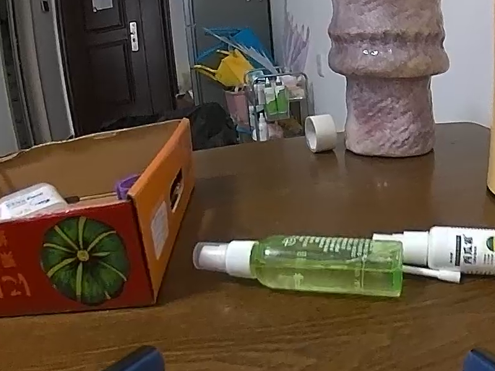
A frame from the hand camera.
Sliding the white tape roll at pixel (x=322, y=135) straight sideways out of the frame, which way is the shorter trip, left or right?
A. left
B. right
B.
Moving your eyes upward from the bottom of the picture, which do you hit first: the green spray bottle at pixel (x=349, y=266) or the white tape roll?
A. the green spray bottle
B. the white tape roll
A.
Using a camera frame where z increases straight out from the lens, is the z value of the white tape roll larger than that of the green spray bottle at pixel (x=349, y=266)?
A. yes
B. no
A.
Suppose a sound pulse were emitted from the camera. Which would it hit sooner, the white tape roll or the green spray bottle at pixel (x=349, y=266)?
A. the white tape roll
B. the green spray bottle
B.
